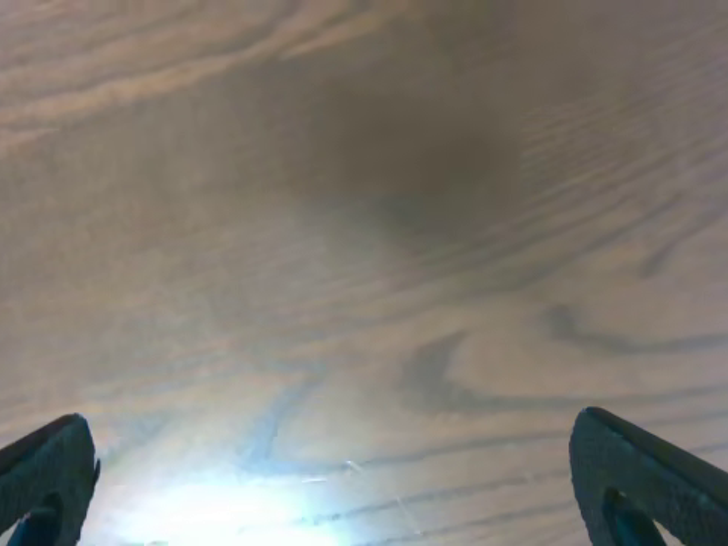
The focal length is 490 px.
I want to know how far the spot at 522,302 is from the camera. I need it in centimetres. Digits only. 26.3
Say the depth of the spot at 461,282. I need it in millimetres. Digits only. 264
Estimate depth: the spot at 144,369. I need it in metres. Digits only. 0.258
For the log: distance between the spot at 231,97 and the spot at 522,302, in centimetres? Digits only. 19.8
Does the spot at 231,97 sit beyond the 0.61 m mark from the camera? no
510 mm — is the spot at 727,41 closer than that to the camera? yes
